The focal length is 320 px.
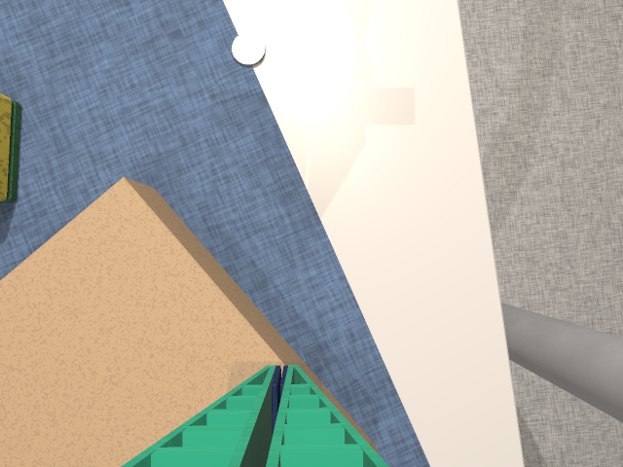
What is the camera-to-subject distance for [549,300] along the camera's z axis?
2.803 ft

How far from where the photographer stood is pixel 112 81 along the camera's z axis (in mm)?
221

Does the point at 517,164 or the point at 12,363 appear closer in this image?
the point at 12,363

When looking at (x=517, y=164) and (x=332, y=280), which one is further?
(x=517, y=164)

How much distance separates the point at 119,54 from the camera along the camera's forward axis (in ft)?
0.73

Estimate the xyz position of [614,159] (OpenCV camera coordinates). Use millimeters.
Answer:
(816, -201, 872)

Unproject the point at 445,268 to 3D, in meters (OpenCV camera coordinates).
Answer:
(0.090, 0.023, 0.218)

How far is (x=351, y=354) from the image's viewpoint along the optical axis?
214mm

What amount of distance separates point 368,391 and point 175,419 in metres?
0.12

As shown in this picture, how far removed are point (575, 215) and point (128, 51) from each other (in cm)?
105.3

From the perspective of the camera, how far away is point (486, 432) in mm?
214

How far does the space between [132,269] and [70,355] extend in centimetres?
5.7

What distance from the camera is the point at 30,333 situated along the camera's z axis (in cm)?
17.6

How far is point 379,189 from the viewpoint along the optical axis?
0.723 ft

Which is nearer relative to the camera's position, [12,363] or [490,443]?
[12,363]

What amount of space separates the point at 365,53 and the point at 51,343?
262 mm

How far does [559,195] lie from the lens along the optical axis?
0.87 m
